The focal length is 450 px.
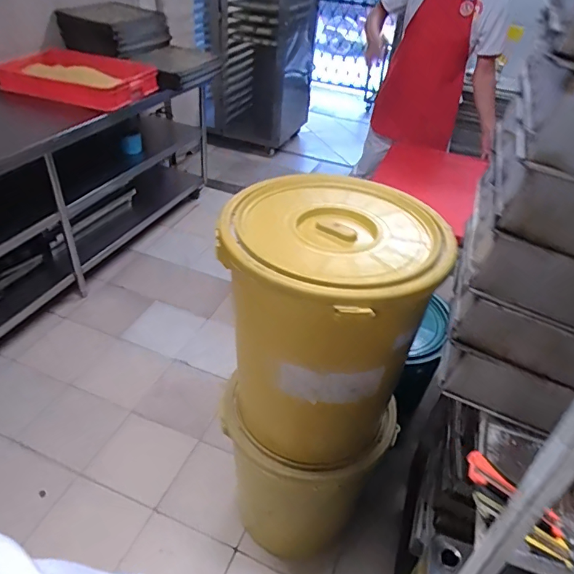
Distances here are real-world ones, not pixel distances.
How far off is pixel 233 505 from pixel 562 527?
1.186 meters

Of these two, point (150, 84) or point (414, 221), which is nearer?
point (414, 221)

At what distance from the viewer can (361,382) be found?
887 mm

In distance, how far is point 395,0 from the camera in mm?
2209

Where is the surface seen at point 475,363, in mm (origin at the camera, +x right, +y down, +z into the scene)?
(288, 117, 685)

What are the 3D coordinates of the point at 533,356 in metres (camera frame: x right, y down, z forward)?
(0.347, 0.098, 0.633)

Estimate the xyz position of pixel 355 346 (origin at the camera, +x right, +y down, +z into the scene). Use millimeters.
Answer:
(122, 107, 806)

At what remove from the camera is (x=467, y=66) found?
2.206m

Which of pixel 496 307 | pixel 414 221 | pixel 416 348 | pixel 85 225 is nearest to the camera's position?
pixel 496 307

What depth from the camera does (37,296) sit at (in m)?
2.188

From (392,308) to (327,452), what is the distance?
47.9 cm

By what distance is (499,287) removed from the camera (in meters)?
0.609

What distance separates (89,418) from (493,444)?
1.698 meters

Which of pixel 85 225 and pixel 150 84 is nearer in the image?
pixel 150 84

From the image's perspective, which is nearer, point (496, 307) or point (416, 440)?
point (496, 307)

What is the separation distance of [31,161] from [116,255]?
0.876 meters

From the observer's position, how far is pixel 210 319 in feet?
7.615

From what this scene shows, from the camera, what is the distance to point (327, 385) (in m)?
0.886

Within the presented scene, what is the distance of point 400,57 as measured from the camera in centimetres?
225.7

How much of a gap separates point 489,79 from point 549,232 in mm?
2071

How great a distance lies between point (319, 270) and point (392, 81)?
6.237 ft

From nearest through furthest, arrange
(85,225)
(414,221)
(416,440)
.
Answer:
1. (414,221)
2. (416,440)
3. (85,225)

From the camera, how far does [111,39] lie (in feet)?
7.650
